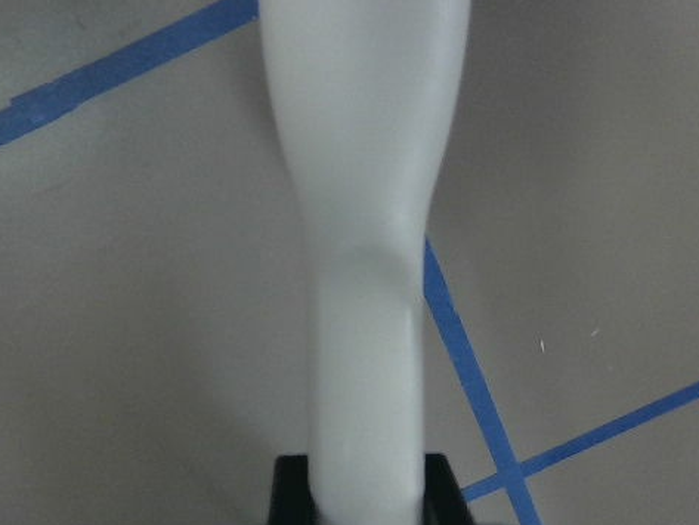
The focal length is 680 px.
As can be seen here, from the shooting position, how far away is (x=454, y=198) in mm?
267

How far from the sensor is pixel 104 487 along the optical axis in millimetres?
293

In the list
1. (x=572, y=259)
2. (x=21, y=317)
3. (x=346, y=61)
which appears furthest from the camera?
(x=572, y=259)

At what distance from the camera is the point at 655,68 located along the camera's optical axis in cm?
26.1

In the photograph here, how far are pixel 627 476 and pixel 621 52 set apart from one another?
0.730 ft

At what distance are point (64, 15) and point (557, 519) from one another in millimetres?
332

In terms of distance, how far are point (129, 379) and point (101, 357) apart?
1.5cm

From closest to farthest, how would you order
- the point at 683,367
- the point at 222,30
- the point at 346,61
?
the point at 346,61
the point at 222,30
the point at 683,367

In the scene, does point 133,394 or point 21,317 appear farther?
point 133,394

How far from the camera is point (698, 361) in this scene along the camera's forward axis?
336mm

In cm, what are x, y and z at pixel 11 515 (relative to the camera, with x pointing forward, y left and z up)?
(28.9, 14.5, -10.9)

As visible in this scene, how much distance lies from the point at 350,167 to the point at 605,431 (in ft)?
0.883

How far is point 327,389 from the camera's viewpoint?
136 mm

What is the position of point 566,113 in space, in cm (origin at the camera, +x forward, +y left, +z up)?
(26.1, -8.2, 5.7)

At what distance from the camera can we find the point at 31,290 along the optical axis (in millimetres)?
245

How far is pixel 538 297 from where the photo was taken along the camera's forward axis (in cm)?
29.8

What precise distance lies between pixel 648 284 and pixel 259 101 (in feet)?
0.624

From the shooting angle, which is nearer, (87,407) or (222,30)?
(222,30)

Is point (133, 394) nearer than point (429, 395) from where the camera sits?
Yes

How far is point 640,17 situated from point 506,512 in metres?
0.242

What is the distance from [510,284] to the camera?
29.2 centimetres

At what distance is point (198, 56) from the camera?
0.222 meters

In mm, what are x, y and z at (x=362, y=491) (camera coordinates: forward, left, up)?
(135, -3, -45)
